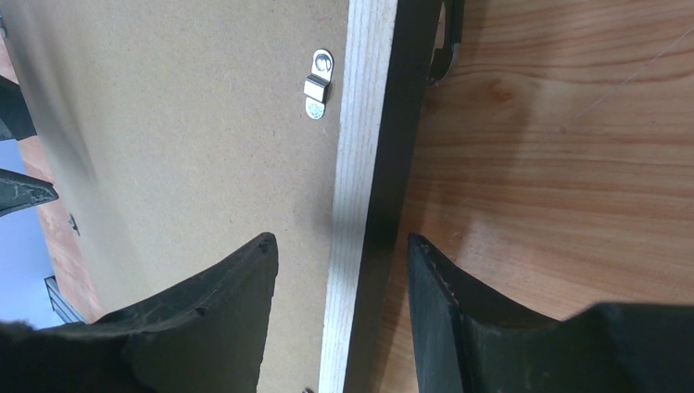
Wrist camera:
Of the surface at <302, 138> and the surface at <206, 62>, the camera is farther from the surface at <206, 62>.
In terms of distance to the camera, between the surface at <233, 152> and the surface at <580, 269> the larger belongs to the surface at <233, 152>.
From where the picture was taken, the surface at <96, 164> is about 30 centimeters away.
From the camera's viewpoint, the closer of the surface at <682, 183> and the surface at <529, 158> is the surface at <682, 183>.
